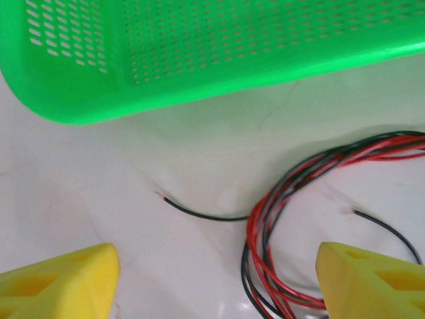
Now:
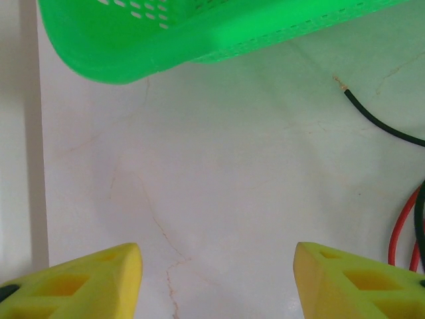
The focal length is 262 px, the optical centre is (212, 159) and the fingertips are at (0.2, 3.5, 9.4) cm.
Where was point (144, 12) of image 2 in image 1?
[86, 59]
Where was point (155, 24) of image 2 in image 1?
[95, 69]
